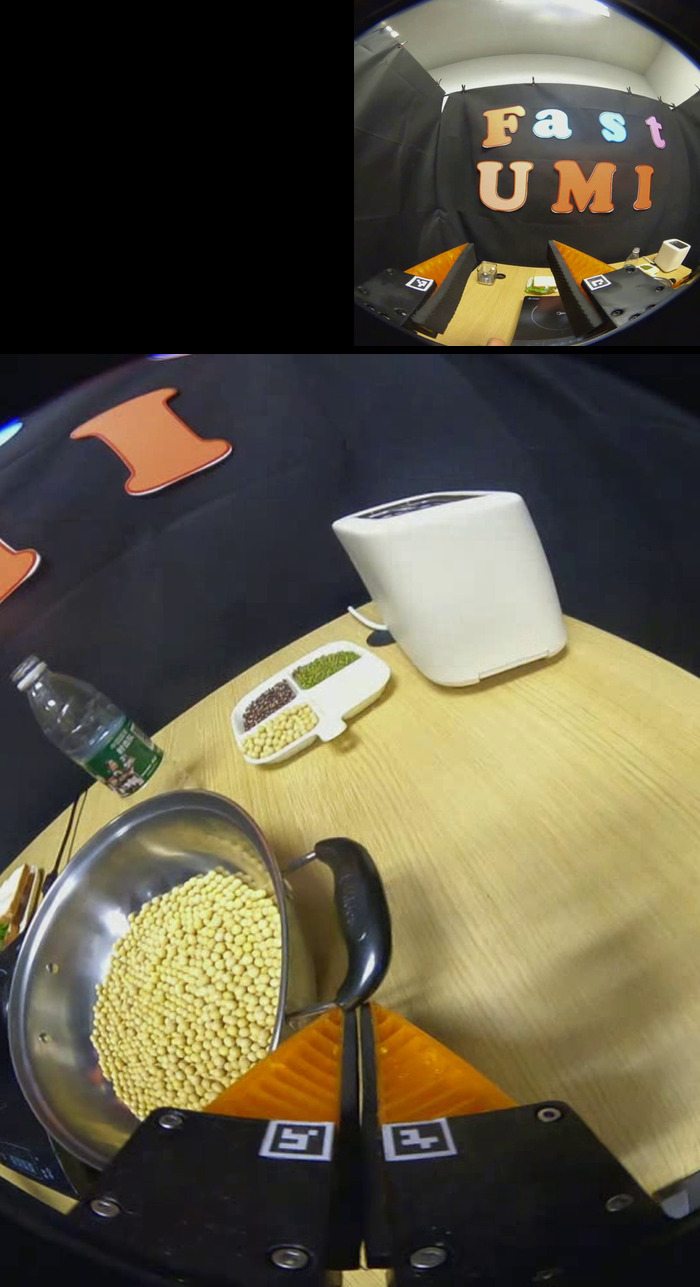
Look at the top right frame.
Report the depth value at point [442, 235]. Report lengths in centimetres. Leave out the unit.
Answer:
73.6
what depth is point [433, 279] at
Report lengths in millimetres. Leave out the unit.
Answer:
64
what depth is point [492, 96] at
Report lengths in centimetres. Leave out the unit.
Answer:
90.3
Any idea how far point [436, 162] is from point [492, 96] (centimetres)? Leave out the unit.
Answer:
61.4
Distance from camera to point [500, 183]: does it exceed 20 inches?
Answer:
Yes.
